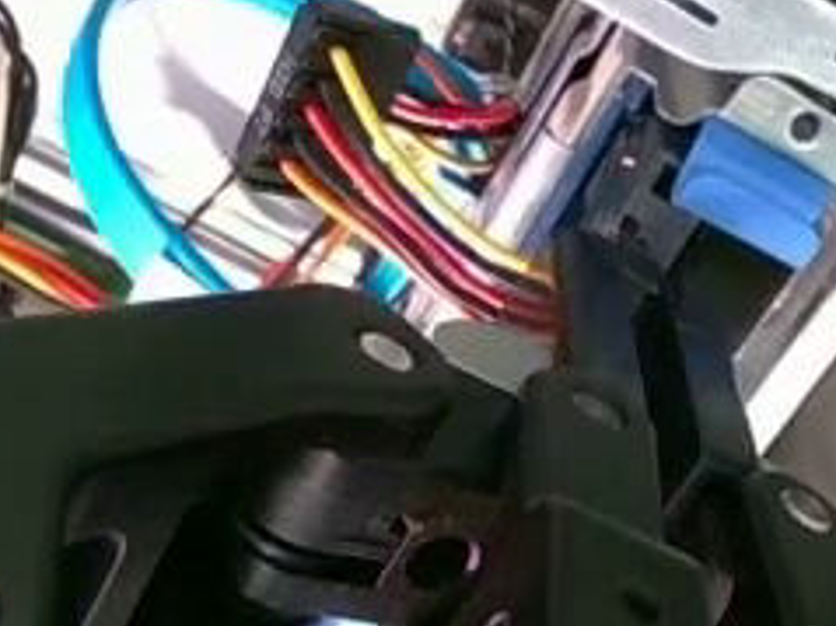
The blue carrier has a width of 1.1 cm.
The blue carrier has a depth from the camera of 15.3 cm.
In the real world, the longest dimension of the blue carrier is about 1.7 cm.
